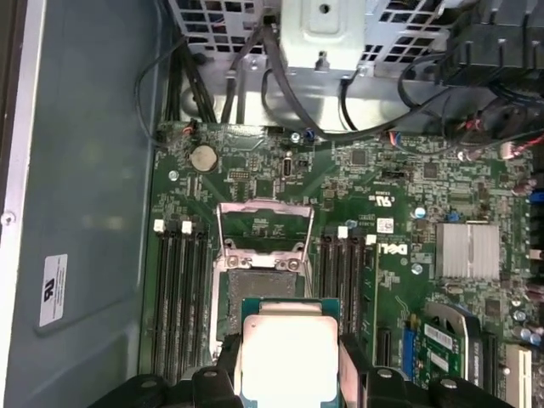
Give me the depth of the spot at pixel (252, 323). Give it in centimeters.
14.9 cm.
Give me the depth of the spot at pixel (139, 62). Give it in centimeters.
23.5 cm.
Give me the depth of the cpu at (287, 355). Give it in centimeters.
14.8 cm.
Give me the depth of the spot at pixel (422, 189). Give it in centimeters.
26.8 cm.
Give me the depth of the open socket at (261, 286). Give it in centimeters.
25.8 cm.
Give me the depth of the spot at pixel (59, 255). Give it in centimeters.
15.3 cm.
